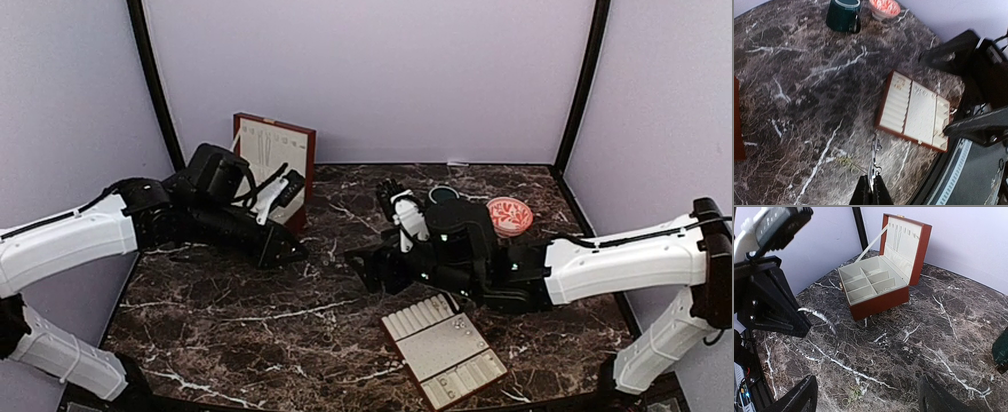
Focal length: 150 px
the open wooden box @ 877,303 fingertip range	313 mm.
